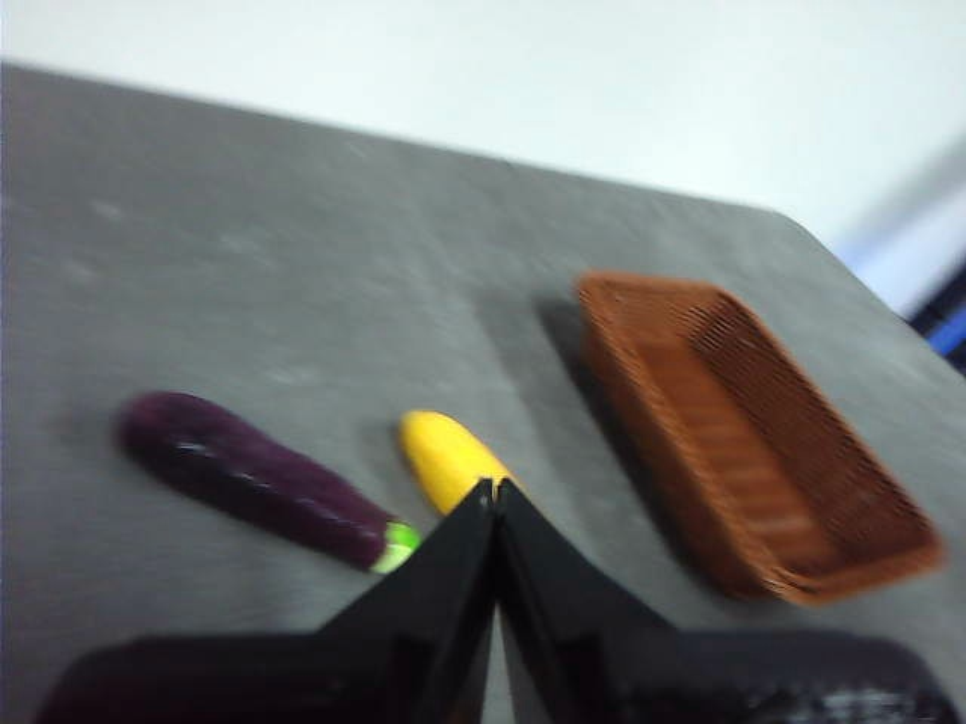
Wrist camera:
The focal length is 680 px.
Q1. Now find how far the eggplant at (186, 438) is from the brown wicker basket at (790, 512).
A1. 43.8 centimeters.

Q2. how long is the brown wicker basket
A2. 29.1 centimeters.

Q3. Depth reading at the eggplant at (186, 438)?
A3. 32.9 centimeters.

